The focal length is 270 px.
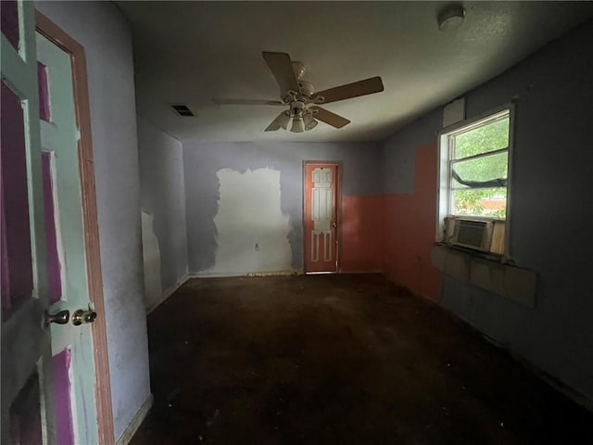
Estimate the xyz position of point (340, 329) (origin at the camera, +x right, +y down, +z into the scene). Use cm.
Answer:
(45, 110, 278)

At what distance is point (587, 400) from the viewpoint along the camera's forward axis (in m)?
1.67

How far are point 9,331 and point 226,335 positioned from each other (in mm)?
2320

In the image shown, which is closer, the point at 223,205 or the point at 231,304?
the point at 231,304

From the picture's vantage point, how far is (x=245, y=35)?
1.70 meters

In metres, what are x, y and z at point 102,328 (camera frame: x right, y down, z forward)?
(-0.92, 0.50, 1.28)

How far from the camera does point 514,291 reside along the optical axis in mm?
2205

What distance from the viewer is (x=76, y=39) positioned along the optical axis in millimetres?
1157

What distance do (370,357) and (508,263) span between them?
142 centimetres

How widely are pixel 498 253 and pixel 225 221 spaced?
3904 mm

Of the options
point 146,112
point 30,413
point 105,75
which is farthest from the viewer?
point 146,112

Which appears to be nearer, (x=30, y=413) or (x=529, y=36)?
(x=30, y=413)

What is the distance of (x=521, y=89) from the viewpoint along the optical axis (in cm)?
214

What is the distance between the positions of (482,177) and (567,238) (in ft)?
3.31

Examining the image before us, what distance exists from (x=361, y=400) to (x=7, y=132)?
2110 mm

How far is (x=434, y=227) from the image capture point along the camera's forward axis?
11.0 feet

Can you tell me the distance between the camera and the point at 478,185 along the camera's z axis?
272 centimetres

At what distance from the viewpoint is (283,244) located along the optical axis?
4879 millimetres

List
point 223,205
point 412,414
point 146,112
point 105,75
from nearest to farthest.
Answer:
point 105,75 → point 412,414 → point 146,112 → point 223,205

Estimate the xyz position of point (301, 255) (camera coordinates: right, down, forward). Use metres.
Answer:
(0.09, 0.60, 4.91)

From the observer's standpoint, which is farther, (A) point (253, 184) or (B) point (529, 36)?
(A) point (253, 184)

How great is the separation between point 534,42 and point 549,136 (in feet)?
2.15

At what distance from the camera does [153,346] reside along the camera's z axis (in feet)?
8.15
